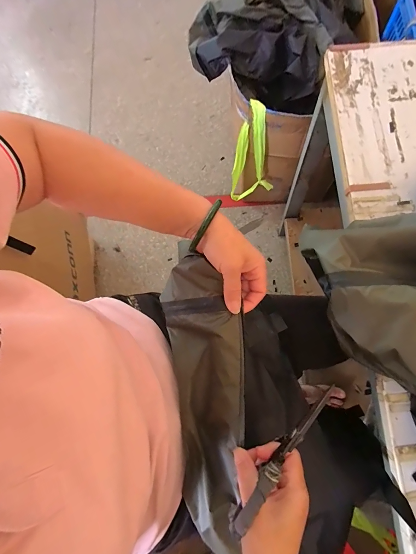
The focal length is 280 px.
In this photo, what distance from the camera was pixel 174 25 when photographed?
1449 mm

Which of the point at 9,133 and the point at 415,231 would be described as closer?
the point at 9,133

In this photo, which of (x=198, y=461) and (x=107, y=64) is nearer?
(x=198, y=461)

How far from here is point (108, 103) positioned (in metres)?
1.390

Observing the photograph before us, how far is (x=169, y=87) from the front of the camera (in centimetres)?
137.2

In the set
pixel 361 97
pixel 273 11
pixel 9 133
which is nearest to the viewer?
pixel 9 133

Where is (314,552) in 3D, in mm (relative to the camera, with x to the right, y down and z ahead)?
(146, 373, 356)

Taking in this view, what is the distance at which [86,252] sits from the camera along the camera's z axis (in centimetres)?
111.0

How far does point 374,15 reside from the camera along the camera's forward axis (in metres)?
0.808

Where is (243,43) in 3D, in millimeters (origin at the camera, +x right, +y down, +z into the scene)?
(102, -632, 767)

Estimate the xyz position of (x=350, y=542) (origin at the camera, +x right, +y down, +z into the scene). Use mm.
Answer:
(480, 890, 869)

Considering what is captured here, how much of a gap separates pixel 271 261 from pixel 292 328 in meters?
0.709

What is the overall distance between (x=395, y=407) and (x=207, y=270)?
30.5 centimetres

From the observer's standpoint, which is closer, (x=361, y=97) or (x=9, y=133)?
(x=9, y=133)

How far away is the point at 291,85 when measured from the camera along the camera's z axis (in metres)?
0.800

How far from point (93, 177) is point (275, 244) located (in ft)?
3.064

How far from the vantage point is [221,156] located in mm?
1271

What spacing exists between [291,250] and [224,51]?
0.609m

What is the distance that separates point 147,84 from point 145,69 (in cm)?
7.3

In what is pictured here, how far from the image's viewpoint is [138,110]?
1360mm

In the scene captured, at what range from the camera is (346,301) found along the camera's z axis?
323mm

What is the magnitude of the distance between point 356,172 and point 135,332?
0.408m

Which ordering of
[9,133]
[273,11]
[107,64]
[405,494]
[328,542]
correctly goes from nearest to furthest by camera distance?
[9,133] < [405,494] < [328,542] < [273,11] < [107,64]
